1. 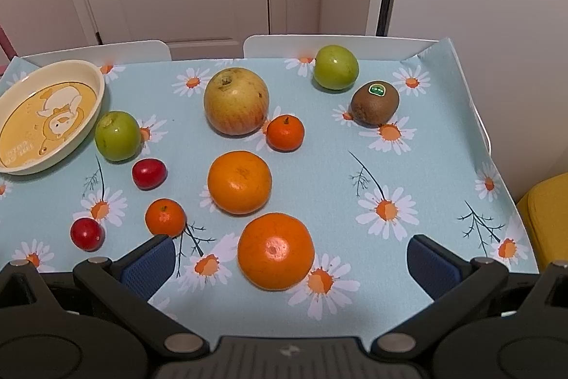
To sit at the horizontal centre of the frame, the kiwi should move left.
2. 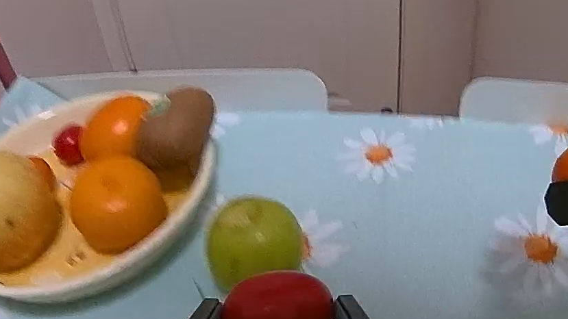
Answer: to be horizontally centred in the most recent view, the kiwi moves right.
